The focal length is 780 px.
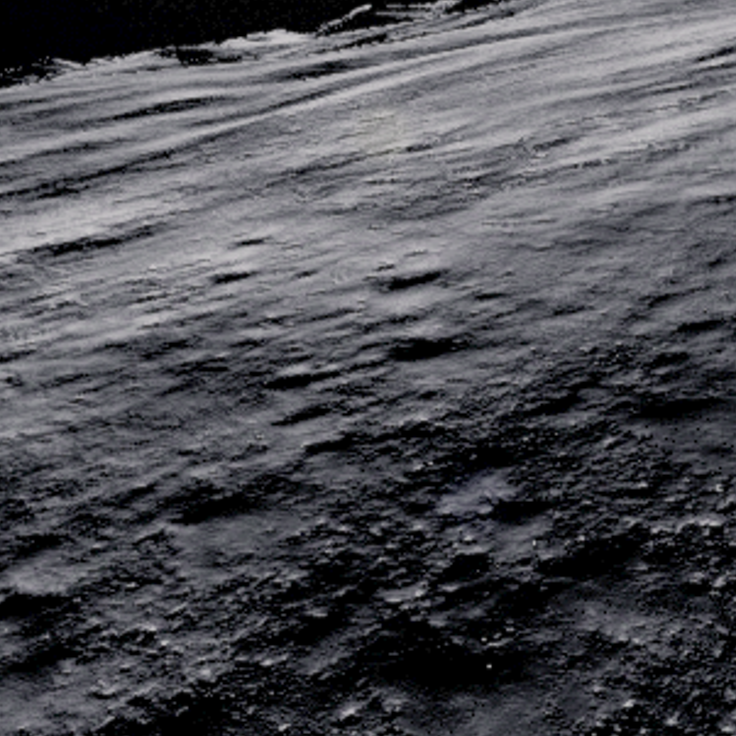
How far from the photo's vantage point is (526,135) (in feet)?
80.2

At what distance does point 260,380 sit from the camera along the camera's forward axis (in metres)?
13.2

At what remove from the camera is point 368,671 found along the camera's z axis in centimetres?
746

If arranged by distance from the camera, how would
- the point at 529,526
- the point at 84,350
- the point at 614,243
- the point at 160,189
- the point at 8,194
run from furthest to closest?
the point at 8,194 → the point at 160,189 → the point at 84,350 → the point at 614,243 → the point at 529,526

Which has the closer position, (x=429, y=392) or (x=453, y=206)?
(x=429, y=392)

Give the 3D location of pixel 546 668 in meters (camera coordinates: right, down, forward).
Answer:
(1.55, 2.55, 6.93)

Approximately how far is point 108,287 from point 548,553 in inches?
652

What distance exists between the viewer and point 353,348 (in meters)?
13.2

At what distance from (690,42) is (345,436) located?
34.2m

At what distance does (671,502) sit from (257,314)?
995 cm

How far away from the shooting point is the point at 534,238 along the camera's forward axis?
50.3 feet

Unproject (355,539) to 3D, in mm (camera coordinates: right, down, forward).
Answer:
(-111, 1867, 9041)

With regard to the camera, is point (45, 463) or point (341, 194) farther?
point (341, 194)

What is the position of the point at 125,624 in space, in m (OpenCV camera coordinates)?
(-2.55, 2.68, 8.88)

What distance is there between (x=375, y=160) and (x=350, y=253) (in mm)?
10906

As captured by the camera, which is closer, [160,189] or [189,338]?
[189,338]

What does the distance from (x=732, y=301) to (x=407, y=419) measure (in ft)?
16.3

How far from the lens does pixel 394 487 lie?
9.62 meters

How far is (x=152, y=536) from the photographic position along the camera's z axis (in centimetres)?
1015

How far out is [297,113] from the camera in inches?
1850

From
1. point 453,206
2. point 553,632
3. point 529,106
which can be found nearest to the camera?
point 553,632

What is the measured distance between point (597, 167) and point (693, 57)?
1738cm

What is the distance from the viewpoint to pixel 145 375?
1477cm
